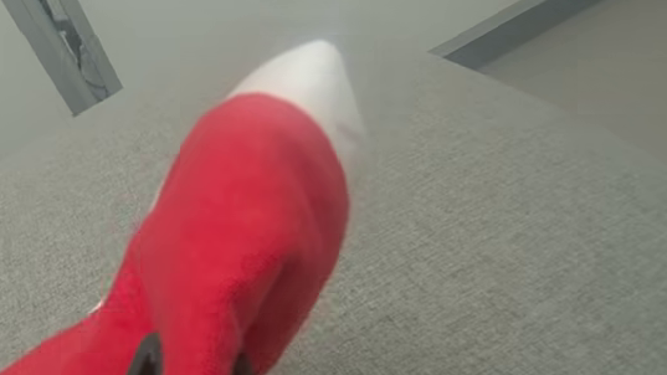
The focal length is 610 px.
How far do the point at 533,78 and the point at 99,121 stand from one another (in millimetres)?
662

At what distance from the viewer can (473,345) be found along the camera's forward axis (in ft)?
0.67

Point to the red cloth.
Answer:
(244, 205)

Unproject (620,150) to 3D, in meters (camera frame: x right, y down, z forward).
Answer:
(0.107, -0.012, 0.272)

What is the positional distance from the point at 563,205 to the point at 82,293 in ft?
0.64

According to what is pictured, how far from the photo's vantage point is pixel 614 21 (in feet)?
3.18

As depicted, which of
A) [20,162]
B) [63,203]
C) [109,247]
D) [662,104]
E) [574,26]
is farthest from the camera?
[574,26]

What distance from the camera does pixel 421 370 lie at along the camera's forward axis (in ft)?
0.66

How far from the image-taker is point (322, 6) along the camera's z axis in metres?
0.82

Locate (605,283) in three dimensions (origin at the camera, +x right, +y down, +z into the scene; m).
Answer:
(0.085, 0.032, 0.219)

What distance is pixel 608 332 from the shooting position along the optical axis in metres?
0.20

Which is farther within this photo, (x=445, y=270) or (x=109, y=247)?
(x=109, y=247)

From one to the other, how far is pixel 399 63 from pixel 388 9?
0.54 meters

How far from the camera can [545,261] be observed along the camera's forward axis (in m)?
0.23

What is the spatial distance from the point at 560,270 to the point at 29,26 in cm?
62.2

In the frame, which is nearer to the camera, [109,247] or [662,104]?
[109,247]

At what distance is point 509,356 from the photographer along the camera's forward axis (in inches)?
7.87

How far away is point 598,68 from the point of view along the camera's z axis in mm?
898
